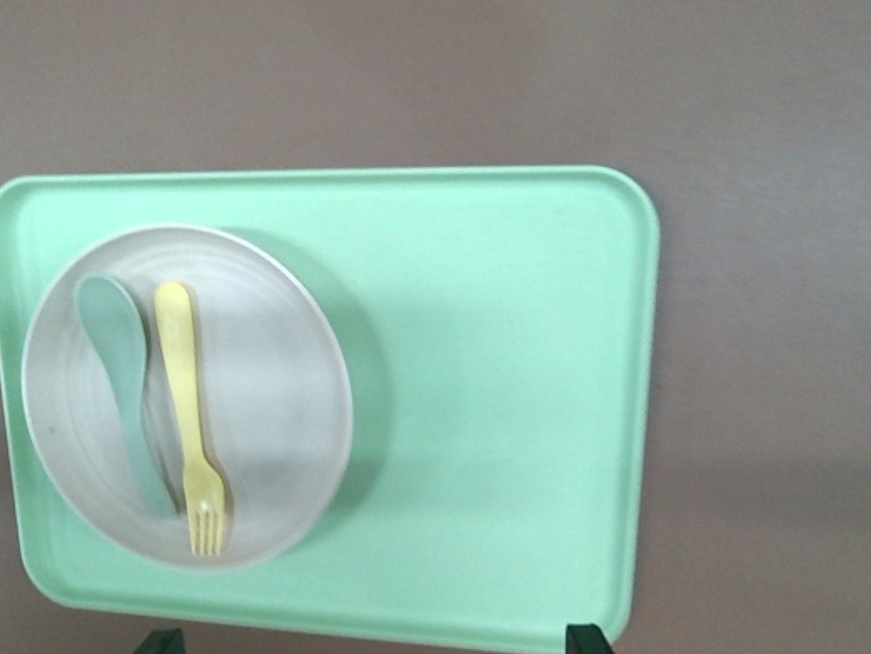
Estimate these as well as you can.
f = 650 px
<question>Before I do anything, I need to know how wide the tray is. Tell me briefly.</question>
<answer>It's about 37.6 centimetres across.</answer>
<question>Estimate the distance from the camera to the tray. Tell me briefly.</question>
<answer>It's 34.2 centimetres away.</answer>
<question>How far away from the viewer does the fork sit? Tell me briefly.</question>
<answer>It's about 38.2 centimetres away.</answer>
